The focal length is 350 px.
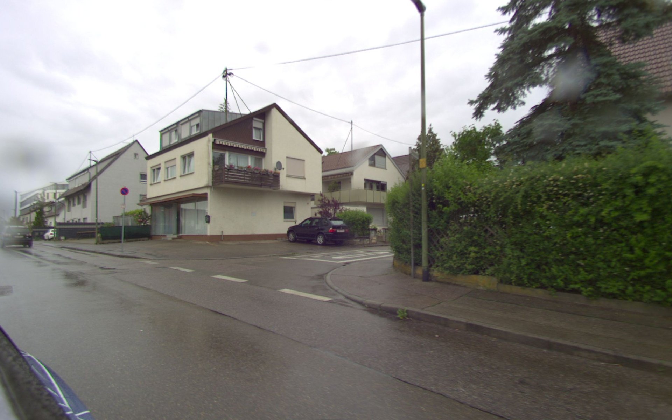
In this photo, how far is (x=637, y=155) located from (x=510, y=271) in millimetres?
2573

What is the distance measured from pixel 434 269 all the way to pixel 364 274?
1556cm

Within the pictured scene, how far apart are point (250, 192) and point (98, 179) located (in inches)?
1163

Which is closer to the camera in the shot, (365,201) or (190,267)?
(190,267)

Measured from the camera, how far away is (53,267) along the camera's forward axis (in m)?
12.1

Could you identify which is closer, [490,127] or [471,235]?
[471,235]

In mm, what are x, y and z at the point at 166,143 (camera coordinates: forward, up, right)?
(27630, 5001, -12976)

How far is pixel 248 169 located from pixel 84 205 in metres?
35.0

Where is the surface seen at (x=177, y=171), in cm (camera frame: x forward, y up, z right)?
(2482, 258, -1087)

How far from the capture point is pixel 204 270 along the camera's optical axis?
11.8 m

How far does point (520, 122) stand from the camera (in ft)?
26.6

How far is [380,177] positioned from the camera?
118ft

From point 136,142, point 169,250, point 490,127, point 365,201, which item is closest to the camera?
point 490,127

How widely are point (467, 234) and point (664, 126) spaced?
376 centimetres

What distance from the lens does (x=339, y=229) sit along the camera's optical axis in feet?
71.0

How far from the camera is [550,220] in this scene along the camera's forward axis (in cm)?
600

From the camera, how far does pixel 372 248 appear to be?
887 inches

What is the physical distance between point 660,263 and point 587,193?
1.31 m

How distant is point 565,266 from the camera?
583 cm

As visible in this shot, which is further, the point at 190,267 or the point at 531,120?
the point at 190,267

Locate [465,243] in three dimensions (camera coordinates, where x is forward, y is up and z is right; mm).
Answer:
(7158, -699, 2763)

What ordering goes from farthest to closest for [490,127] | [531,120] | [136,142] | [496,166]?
[136,142], [490,127], [531,120], [496,166]

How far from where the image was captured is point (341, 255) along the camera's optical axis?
56.3 ft
